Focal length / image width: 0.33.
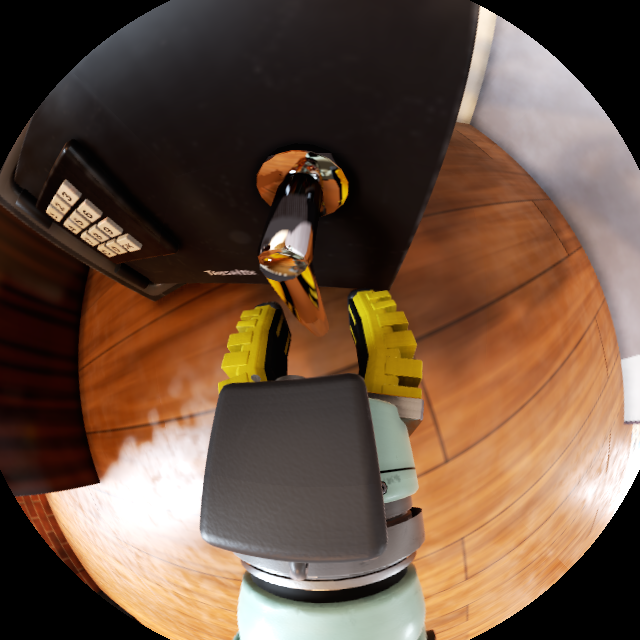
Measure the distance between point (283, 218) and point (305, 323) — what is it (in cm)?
6.2

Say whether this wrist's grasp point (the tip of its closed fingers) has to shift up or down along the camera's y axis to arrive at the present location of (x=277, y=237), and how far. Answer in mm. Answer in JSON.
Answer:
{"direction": "up", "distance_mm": 28}

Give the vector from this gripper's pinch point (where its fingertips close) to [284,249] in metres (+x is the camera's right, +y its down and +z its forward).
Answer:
(-0.009, -0.024, -0.071)

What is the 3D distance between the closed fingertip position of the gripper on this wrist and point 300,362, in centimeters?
8.8

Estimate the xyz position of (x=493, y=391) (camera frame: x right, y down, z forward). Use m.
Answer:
(0.194, 0.080, 0.173)

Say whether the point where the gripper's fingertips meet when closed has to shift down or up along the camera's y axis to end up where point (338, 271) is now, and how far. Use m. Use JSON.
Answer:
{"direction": "up", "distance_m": 0.041}

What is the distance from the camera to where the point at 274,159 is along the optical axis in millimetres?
63

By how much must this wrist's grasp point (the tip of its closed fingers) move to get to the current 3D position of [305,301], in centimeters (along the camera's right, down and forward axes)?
(-0.4, -1.1, -4.5)

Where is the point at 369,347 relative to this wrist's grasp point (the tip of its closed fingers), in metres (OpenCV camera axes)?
(0.024, 0.009, -0.037)

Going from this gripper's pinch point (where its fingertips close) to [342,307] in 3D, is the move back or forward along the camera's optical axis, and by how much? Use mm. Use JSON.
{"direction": "forward", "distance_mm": 88}

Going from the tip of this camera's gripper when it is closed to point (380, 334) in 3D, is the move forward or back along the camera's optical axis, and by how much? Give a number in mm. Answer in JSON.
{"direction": "back", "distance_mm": 35}

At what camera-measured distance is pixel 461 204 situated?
243 millimetres

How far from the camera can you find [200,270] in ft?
0.580

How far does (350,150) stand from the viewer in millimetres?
61

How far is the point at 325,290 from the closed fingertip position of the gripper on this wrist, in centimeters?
10.1

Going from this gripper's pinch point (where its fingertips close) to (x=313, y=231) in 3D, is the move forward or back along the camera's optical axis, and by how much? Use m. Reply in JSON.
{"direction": "back", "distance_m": 0.063}

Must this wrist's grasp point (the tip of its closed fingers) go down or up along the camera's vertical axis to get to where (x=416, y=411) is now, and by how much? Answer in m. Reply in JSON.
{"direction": "down", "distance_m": 0.028}

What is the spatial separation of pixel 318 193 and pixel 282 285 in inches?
1.52

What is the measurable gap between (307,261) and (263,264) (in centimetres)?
1.5

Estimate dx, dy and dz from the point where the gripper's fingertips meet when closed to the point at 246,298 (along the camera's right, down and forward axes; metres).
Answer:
(-0.083, -0.028, 0.103)
